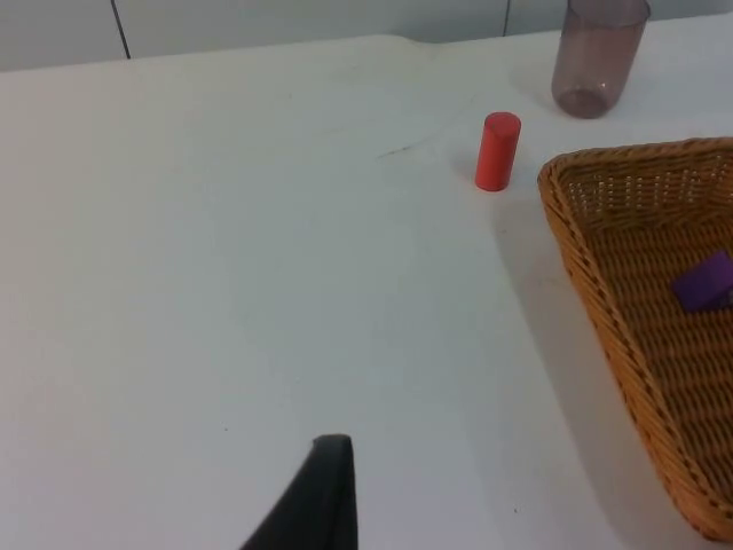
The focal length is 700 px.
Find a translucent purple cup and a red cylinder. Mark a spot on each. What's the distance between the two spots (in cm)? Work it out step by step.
Translucent purple cup: at (601, 29), depth ≈ 62.2 cm
Red cylinder: at (502, 126), depth ≈ 57.1 cm
Offset in the image plane ≈ 13.6 cm
Depth offset = 62.2 − 57.1 = 5.1 cm
Total distance = √(offset in the image plane² + depth offset²) = √(13.6² + 5.1²) = 14.5 cm
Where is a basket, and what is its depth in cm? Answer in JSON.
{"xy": [637, 212], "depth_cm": 56.3}
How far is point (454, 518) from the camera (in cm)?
41.1
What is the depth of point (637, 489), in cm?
42.3
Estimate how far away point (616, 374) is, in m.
0.442
